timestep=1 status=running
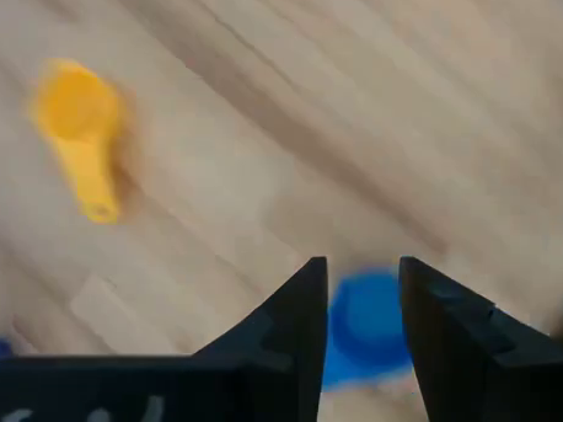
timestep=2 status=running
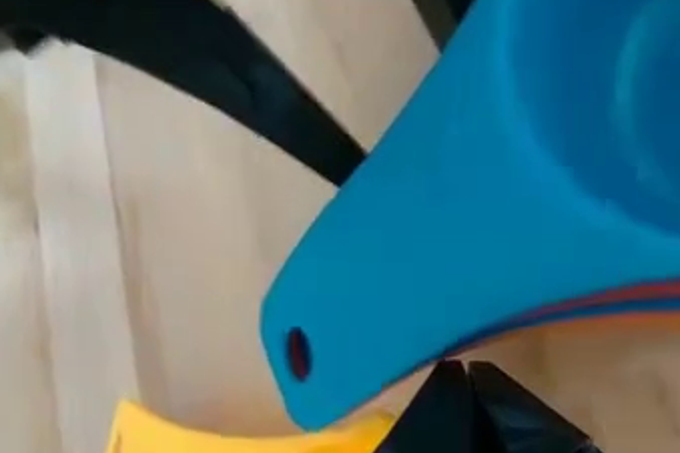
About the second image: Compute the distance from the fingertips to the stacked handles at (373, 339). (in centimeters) Around 1.8 centimeters.
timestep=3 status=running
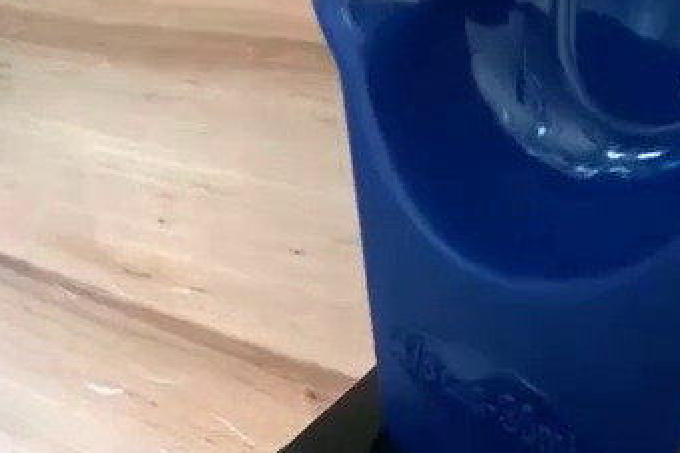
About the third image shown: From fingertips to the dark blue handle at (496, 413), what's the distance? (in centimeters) Around 4.1 centimeters.
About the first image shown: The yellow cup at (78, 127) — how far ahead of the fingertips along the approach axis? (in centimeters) Around 25.6 centimeters.
